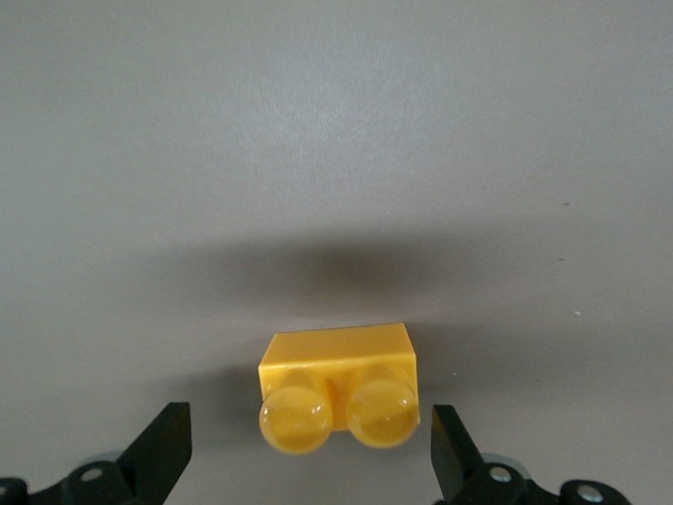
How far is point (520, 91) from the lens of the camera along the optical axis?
0.589 feet

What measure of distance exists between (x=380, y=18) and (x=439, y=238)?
0.098 m

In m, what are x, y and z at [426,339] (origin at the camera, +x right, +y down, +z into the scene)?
(0.043, 0.042, 0.197)

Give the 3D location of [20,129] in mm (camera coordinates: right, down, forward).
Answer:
(-140, -55, 183)

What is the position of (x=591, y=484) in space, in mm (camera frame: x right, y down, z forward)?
(60, 55, 96)

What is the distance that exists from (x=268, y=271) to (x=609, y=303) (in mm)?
162

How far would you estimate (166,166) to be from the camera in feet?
0.608

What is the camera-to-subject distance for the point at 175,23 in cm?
17.6

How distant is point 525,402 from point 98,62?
9.94 inches

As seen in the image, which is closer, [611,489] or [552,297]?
[611,489]

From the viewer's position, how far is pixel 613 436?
0.204 m

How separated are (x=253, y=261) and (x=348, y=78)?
92 millimetres

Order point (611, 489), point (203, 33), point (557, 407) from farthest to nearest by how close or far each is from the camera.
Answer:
point (557, 407) → point (203, 33) → point (611, 489)

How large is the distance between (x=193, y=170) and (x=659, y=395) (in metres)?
0.249

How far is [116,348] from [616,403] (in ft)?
0.811

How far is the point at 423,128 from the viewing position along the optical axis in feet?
0.598

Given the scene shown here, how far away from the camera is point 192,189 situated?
0.187 m

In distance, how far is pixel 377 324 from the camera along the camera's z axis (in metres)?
0.196

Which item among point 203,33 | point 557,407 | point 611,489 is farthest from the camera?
point 557,407

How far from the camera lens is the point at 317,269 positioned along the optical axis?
19.2 cm

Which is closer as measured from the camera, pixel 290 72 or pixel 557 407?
pixel 290 72

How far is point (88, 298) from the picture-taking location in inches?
7.67
